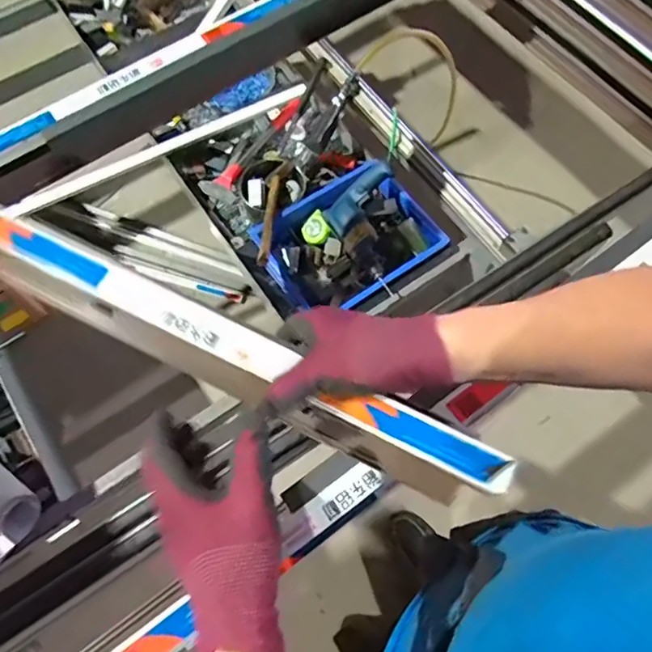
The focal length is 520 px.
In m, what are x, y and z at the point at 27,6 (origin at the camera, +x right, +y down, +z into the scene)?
(-0.822, -0.880, 1.430)

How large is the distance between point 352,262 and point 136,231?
1.01 meters

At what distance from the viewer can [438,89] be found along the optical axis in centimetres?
191.4

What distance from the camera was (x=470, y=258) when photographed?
1109 millimetres

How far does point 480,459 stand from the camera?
39.9 centimetres

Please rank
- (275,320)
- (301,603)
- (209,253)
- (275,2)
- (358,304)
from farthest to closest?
(209,253) → (301,603) → (275,320) → (358,304) → (275,2)

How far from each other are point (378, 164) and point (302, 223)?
0.20 m

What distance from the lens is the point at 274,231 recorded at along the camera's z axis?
111.5 centimetres

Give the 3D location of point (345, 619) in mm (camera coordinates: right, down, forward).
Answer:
(51, 749, 1323)

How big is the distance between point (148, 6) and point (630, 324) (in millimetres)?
1548

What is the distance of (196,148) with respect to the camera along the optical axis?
126.0 centimetres

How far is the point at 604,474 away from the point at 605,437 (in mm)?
123

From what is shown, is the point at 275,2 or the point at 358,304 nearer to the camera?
the point at 275,2

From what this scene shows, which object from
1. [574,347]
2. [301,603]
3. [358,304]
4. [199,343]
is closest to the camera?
[574,347]

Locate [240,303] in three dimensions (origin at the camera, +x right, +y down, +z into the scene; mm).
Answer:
(-275, -72, 1668)

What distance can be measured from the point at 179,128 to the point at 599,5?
37.32 inches

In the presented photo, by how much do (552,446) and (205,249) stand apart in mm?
1282

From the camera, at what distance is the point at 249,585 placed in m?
0.33

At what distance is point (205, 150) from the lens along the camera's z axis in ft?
4.17

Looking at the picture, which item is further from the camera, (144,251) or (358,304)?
(144,251)

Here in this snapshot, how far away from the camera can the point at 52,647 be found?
133.4 centimetres

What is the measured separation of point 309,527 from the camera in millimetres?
480

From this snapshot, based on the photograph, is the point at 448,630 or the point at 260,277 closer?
the point at 448,630
